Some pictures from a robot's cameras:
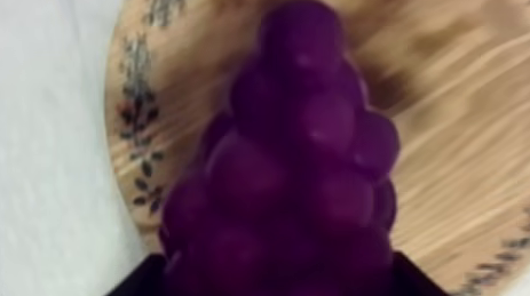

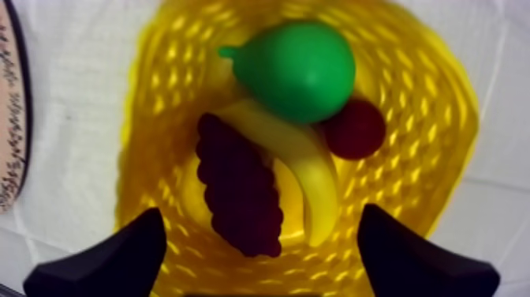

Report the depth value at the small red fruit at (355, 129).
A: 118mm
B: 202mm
B
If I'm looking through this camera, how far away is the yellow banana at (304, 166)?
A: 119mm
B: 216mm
B
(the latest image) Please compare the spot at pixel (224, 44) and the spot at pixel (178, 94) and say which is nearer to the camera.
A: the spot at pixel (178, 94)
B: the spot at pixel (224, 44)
A
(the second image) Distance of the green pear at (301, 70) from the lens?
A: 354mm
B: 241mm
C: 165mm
C
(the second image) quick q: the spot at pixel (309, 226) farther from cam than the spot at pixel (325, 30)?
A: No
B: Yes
B
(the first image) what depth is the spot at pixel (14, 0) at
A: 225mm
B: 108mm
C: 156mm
A
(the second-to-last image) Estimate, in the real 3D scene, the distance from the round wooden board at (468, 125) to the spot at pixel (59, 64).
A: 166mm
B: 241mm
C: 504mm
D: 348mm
B
